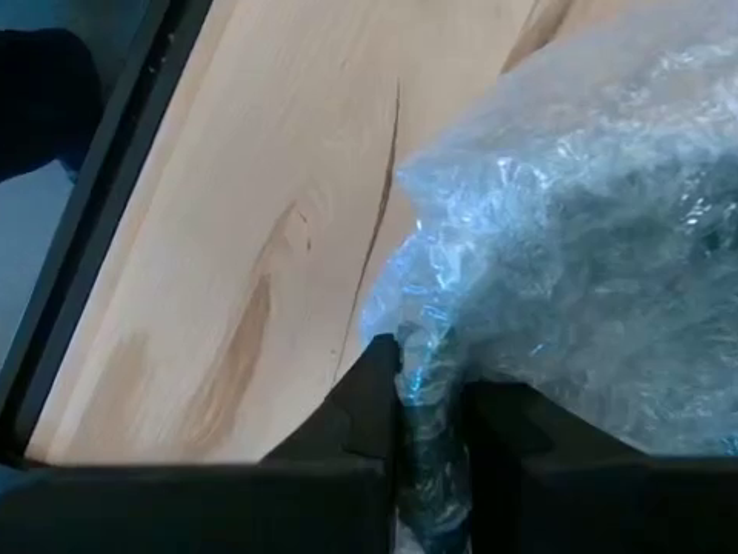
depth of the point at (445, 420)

Looks like 0.075 m.

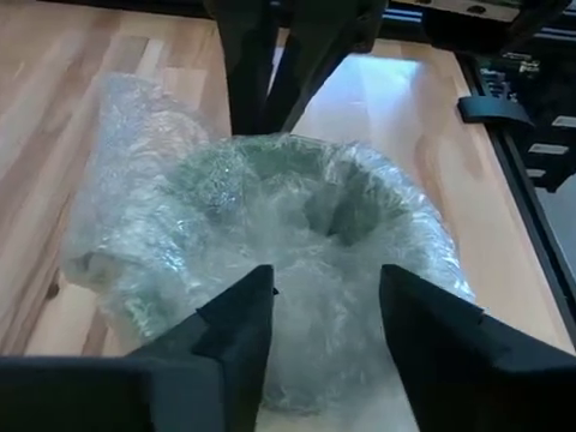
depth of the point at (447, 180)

Looks like 0.268 m.

